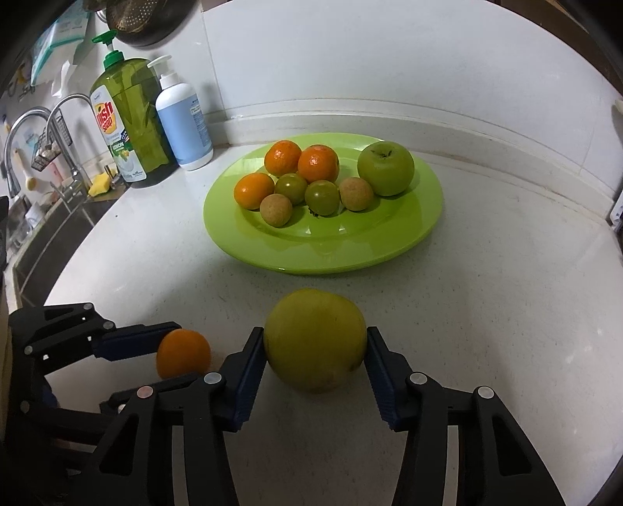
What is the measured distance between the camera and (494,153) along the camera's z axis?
22.8cm

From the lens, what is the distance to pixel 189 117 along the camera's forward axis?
0.798 ft

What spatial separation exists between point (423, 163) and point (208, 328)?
245 millimetres

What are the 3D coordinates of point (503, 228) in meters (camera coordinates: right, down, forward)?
(0.184, -0.038, 0.178)

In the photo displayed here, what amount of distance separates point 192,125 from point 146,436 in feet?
1.122

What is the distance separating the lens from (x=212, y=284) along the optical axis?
171 millimetres

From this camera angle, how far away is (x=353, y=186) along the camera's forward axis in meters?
0.181

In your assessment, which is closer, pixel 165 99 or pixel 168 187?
pixel 165 99

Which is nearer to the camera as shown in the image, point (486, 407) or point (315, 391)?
point (486, 407)

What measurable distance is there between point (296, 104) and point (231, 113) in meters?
0.113

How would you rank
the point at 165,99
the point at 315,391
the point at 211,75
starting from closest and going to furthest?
the point at 315,391
the point at 165,99
the point at 211,75

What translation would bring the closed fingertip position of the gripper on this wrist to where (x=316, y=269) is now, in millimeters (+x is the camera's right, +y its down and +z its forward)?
(0, -35, 18)

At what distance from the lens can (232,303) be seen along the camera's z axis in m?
0.158

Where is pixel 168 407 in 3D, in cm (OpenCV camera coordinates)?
(-5.0, 4.8, 6.0)

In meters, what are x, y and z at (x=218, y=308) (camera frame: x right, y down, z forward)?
(-0.068, 0.028, 0.157)

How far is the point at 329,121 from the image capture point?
0.915ft

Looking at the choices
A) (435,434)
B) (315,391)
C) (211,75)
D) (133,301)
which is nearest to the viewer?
(435,434)

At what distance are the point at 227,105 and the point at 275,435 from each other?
41.3 cm

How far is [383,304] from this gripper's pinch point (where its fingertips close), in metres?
0.049

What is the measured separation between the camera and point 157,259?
196mm

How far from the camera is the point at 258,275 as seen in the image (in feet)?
0.564

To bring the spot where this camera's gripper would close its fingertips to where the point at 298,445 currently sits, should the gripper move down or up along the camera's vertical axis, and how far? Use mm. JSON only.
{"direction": "down", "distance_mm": 56}

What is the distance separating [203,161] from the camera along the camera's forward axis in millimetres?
301

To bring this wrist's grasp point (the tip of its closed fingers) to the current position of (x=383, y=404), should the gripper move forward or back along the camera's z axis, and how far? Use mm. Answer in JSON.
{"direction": "back", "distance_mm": 52}

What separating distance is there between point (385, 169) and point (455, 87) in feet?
0.617

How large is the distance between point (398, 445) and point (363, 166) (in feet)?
0.654

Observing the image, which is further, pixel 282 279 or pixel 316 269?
pixel 282 279
